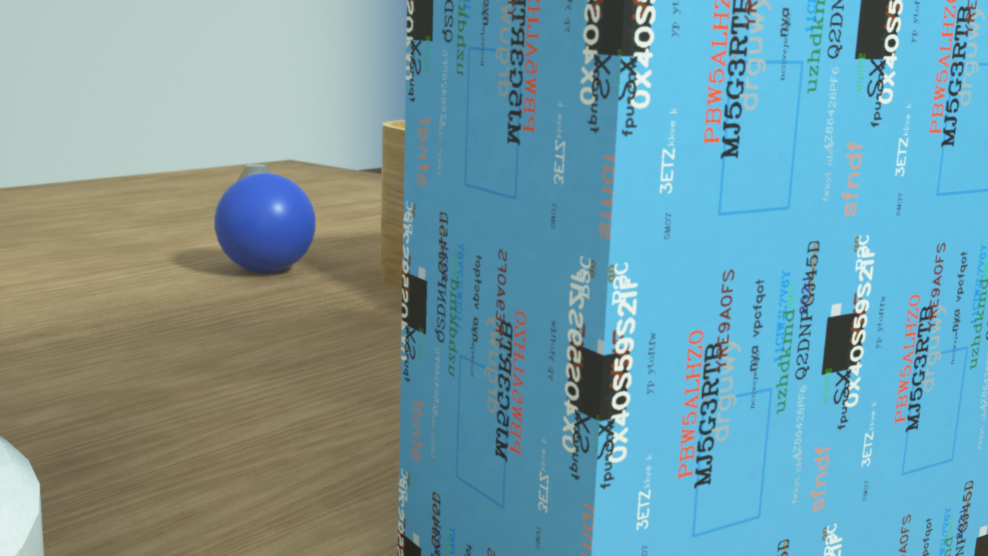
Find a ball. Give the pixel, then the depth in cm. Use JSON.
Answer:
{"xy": [264, 223], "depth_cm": 46.8}

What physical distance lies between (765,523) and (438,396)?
6.2 cm

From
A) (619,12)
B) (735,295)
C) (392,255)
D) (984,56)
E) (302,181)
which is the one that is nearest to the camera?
(619,12)

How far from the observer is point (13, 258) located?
1.644 feet

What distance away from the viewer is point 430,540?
217 mm

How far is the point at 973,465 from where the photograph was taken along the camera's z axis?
227 millimetres

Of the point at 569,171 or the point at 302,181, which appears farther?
the point at 302,181

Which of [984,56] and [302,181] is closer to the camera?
[984,56]

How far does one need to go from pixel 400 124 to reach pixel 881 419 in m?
0.32

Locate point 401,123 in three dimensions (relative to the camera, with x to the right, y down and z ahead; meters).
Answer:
(-0.040, -0.067, 0.491)

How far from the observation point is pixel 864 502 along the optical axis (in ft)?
0.69

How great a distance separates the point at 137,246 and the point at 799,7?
1.381ft

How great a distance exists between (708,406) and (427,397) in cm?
5.6

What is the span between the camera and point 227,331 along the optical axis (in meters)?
0.40

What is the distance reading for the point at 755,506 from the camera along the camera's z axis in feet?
0.63

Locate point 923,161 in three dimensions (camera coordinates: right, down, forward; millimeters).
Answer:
(75, -20, 198)

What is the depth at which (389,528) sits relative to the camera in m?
0.25

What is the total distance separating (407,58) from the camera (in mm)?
206
